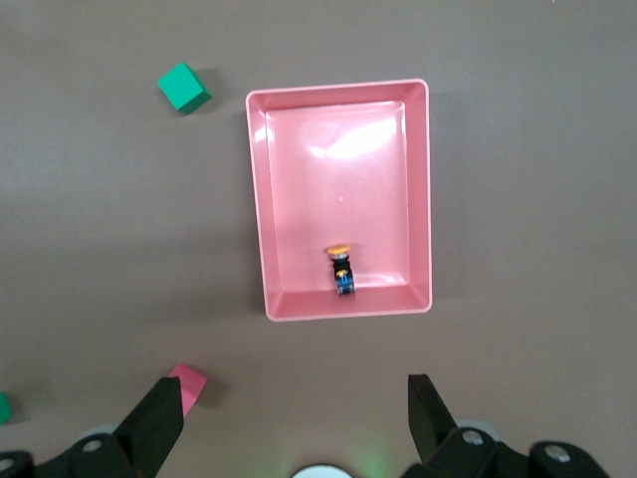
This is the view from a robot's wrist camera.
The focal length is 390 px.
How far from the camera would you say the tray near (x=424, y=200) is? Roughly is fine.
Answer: 55 cm
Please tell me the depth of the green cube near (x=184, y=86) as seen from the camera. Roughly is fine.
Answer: 55 cm
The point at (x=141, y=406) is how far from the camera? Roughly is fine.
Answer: 12 cm
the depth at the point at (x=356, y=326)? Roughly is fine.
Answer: 67 cm
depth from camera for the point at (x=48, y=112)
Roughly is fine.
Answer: 61 cm
